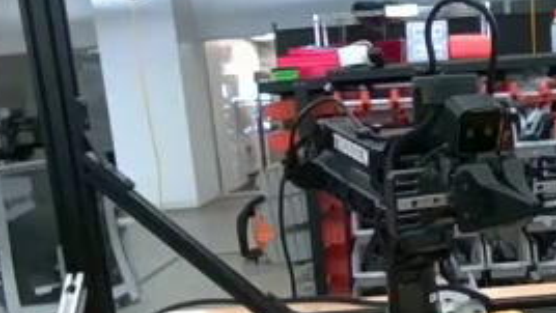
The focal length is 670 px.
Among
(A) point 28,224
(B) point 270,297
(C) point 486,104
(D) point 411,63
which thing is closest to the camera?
(C) point 486,104

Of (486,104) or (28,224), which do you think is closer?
(486,104)

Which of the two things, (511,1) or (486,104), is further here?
(511,1)

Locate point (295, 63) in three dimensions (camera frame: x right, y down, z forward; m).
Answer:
(0.083, -0.363, 2.738)

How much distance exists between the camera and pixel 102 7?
204.83 inches

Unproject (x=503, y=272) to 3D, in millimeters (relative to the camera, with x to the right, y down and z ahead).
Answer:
(757, 387, 2153)

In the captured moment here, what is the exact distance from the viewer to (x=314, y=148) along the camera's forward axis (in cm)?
88.0

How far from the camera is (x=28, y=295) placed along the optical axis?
290.1 cm

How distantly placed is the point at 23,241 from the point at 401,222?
8.603 feet

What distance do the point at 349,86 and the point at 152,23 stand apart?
3.015 metres

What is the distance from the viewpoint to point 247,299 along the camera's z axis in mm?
749

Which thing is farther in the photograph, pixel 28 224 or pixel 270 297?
pixel 28 224

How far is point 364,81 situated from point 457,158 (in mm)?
1806

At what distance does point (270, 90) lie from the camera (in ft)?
9.042

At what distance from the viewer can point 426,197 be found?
1.896ft

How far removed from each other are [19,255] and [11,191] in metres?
0.267

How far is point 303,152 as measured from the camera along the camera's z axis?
904mm

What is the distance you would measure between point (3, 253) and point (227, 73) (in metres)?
2.538

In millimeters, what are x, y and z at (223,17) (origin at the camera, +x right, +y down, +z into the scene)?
(-355, -967, 5035)

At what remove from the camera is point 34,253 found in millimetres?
2933

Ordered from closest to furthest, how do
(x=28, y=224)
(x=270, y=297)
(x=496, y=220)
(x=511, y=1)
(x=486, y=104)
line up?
1. (x=496, y=220)
2. (x=486, y=104)
3. (x=270, y=297)
4. (x=28, y=224)
5. (x=511, y=1)

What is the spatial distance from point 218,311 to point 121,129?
448.3cm

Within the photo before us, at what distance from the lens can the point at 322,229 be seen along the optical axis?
265.9 centimetres
